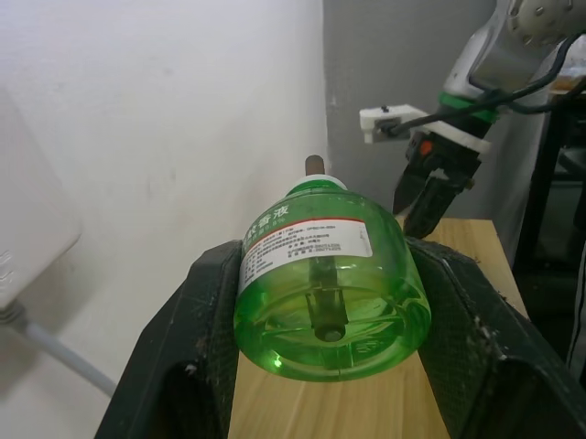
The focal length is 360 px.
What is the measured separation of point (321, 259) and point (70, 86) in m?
0.274

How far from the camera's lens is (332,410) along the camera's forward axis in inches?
12.36

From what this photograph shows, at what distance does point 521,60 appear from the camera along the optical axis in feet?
0.861

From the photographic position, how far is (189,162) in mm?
403

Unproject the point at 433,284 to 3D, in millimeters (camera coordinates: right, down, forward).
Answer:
(30, 15, 76)

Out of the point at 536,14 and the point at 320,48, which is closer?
the point at 536,14

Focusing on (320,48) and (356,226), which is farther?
(320,48)

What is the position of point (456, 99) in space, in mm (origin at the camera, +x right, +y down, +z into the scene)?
(136, -95, 292)

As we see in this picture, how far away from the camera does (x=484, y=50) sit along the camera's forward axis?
27.0cm

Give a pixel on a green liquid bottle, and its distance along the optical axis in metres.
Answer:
[330,274], 0.069 metres

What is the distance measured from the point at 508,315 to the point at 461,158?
265 mm

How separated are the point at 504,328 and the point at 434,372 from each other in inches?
0.88

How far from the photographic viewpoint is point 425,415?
300 millimetres

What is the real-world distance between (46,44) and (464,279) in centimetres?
29.4

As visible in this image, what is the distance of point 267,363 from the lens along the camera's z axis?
8.2 cm

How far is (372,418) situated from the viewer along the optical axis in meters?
0.303

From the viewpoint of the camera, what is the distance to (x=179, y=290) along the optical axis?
71 mm
